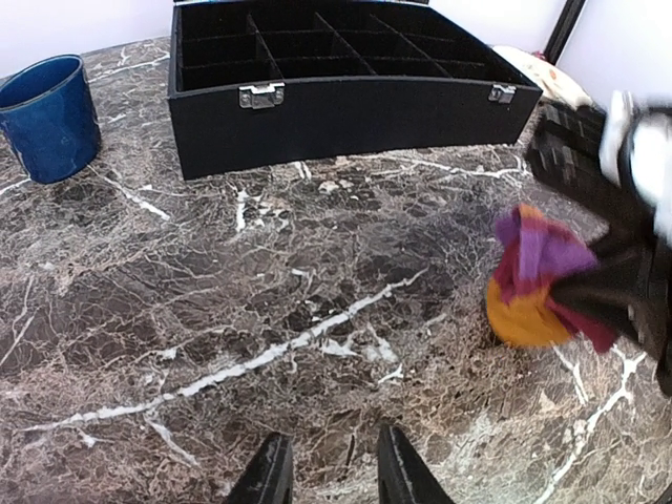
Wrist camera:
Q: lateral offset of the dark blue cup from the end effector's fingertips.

Left: 21.2cm.

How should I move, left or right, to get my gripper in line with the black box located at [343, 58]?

Right.

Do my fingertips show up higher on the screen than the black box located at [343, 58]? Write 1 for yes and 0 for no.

0.

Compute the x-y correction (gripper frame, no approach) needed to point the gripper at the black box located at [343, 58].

Right: 1.2cm, up: 13.1cm.

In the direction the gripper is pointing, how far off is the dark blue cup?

16.0cm.

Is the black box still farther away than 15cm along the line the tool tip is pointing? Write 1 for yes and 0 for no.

1

